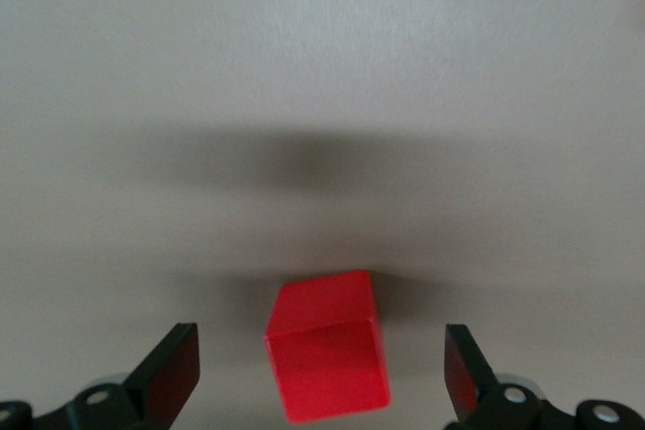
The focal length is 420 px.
[request] In the wrist camera image, what side-to-side and up-down translation aligns the tool tip with the red block in meters?
[reply] 0.001 m left, then 0.011 m down
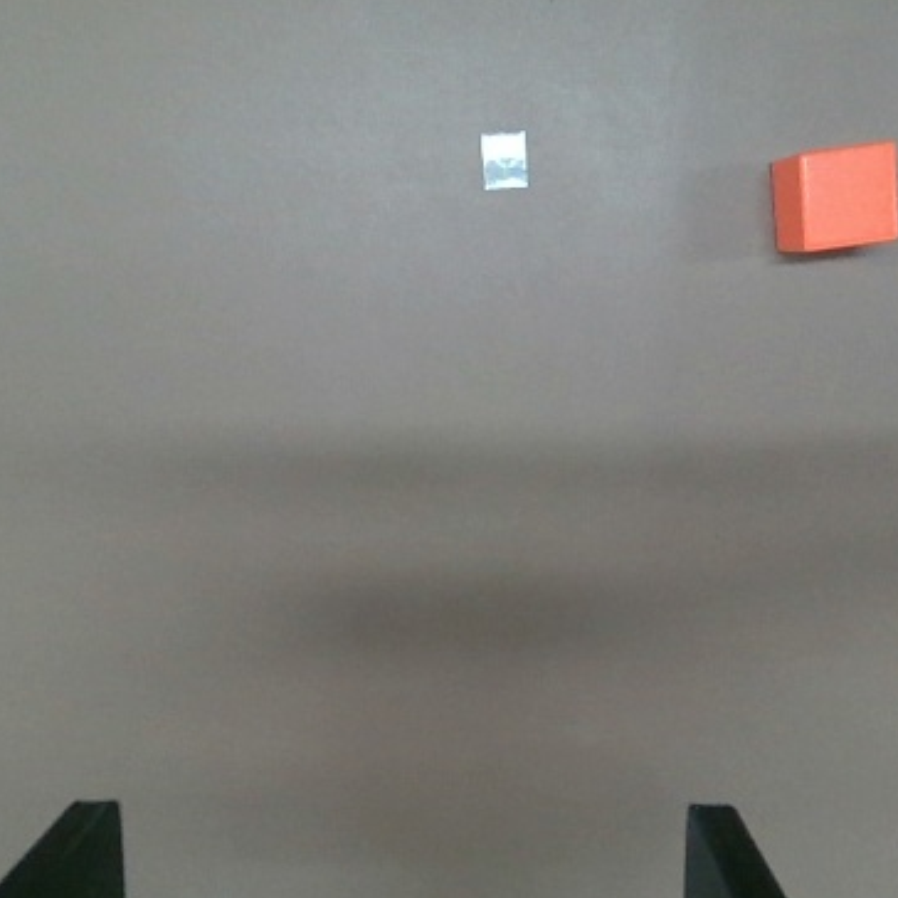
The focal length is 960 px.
[request] In the wrist camera image, what side-to-side and up-down translation aligns the tool tip with the block in meters?
[reply] 0.197 m right, then 0.170 m up
